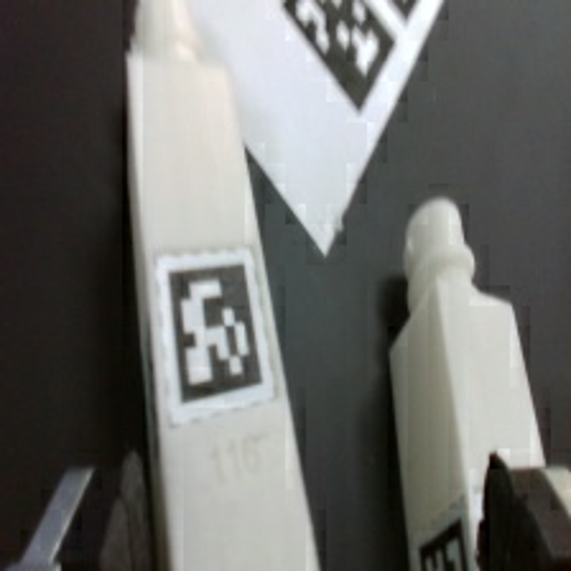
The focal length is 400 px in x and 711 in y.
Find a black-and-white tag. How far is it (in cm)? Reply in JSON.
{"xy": [215, 342], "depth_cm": 9.7}
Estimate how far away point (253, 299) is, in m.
0.104
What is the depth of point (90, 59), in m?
0.150
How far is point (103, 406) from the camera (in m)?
0.114
